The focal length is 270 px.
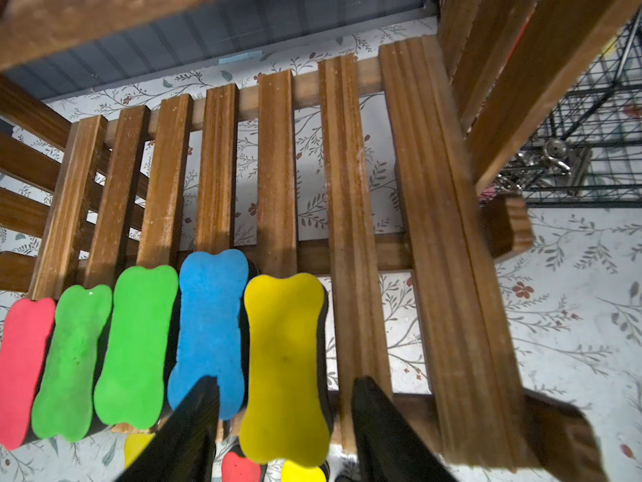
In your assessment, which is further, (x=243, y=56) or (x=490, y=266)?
(x=243, y=56)

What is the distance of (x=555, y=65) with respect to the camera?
8.9 cm

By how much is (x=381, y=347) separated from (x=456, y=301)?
0.040m

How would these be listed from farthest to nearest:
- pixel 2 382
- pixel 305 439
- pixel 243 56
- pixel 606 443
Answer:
pixel 243 56
pixel 606 443
pixel 2 382
pixel 305 439

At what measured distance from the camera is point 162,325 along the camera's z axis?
127mm

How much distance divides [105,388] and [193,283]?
6.3cm

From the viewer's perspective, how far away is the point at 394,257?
0.153 metres

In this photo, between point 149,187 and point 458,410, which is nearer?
point 458,410

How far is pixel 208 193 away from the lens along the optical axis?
16.7cm

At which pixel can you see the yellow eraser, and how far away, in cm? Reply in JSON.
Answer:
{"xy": [283, 333], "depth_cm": 11.8}

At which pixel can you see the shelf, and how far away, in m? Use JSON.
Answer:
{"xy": [348, 209], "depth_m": 0.152}

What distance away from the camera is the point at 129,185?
178mm

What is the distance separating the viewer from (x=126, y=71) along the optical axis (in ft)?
1.418

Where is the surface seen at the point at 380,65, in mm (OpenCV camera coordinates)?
(37, -106, 180)

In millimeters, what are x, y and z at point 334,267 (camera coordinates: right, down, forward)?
(6, 13, 144)

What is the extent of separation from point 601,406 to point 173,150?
376mm

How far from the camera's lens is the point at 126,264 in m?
0.168

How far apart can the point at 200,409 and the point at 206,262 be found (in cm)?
7.3

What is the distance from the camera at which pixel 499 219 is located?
0.129m
